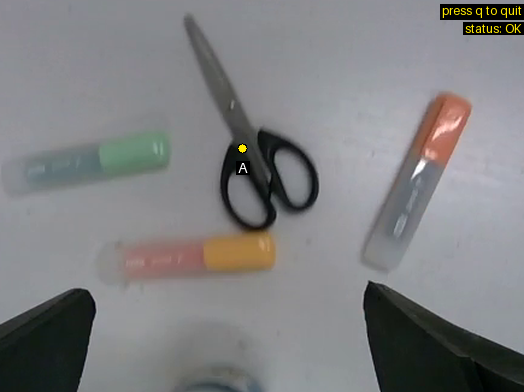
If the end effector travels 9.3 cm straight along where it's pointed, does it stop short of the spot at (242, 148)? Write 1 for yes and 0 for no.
1
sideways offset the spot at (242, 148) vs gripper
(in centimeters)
0.5 cm to the right
